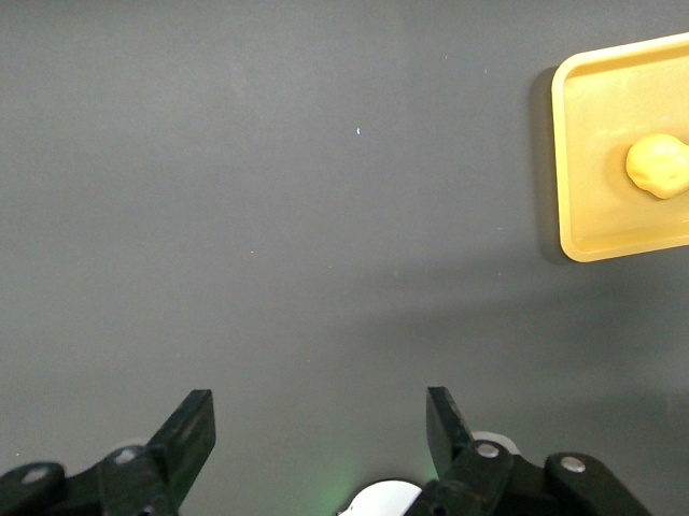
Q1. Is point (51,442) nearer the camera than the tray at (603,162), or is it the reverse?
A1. The tray at (603,162).

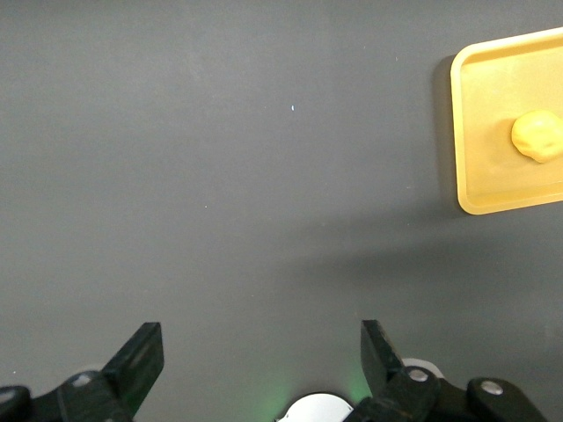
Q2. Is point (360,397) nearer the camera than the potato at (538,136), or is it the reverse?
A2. The potato at (538,136).

